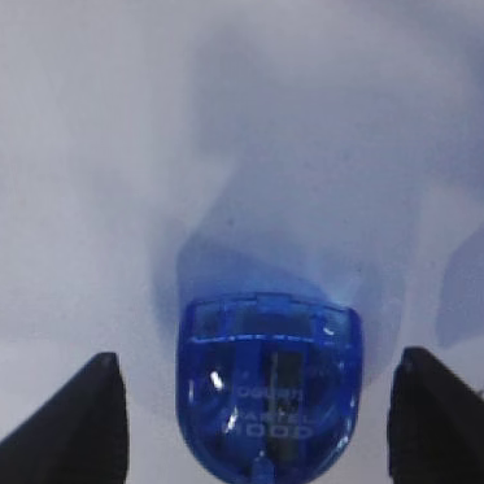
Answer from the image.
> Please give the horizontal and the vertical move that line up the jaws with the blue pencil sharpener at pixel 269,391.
The gripper is lined up with the blue pencil sharpener at pixel 269,391 once it moves 0.3cm right and 0.6cm down.
